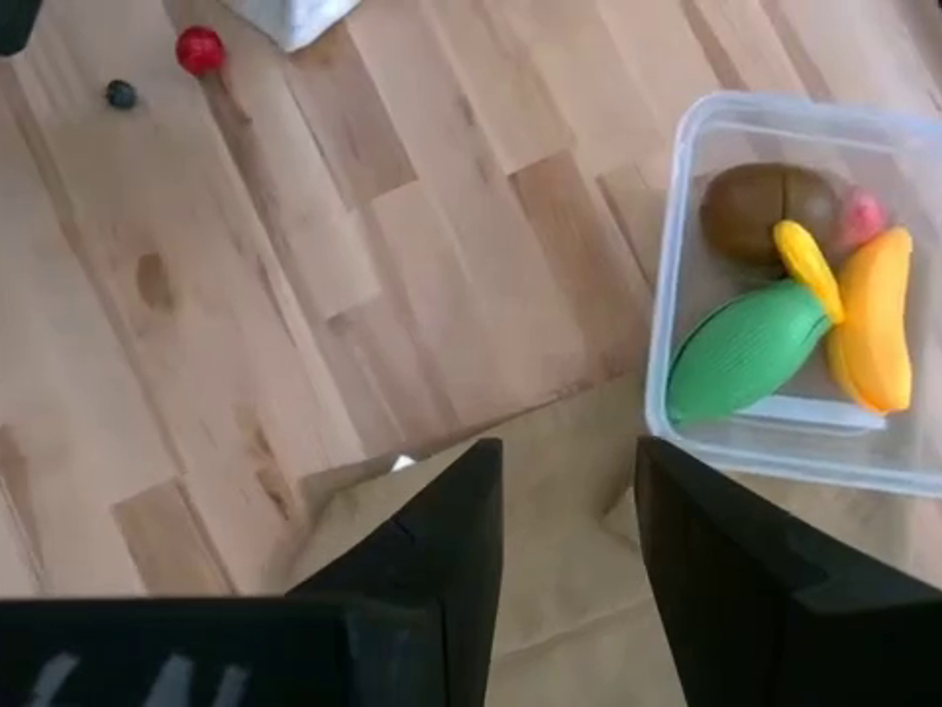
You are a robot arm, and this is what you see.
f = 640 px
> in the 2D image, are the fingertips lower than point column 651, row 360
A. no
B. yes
B
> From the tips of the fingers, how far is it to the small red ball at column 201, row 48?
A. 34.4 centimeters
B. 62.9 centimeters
A
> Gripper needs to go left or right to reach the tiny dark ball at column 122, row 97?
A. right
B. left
B
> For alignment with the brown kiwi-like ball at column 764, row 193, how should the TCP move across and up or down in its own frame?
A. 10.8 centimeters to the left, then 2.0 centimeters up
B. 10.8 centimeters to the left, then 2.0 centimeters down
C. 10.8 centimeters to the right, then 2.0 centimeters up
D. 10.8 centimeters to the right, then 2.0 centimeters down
C
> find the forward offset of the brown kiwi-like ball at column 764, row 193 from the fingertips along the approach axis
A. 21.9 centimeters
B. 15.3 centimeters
A
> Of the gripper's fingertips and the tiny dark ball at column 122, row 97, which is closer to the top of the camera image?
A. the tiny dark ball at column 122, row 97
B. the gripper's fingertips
A
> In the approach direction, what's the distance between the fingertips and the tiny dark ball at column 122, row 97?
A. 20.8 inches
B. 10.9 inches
B
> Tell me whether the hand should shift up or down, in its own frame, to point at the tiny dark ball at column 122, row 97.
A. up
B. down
A
